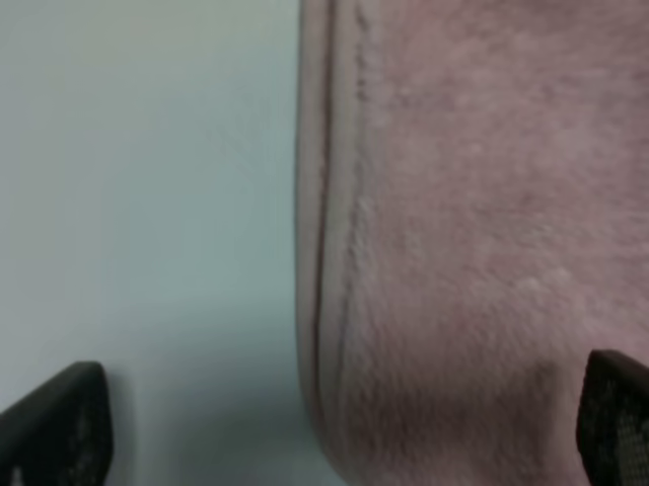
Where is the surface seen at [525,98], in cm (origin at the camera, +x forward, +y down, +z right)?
(11.9, -2.8, 3.8)

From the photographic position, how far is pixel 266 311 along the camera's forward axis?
0.134 metres

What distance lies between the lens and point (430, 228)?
122 millimetres

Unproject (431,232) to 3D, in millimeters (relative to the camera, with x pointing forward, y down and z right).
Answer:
(123, -3, 21)

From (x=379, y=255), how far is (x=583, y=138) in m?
0.046

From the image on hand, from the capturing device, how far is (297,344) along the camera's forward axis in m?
0.135

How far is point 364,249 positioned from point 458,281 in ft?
0.069

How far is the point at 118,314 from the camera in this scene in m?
0.132

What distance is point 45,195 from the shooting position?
4.85 inches

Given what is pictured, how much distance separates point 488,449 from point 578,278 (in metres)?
0.043

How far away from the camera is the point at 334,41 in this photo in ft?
0.373

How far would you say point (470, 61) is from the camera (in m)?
0.116

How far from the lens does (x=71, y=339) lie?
132mm

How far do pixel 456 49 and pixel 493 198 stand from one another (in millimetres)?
30

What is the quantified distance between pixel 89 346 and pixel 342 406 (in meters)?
0.055

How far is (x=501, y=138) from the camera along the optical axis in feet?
0.393

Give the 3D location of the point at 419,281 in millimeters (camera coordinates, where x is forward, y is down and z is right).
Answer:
(125, 7, 19)

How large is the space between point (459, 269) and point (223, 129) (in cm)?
5.5
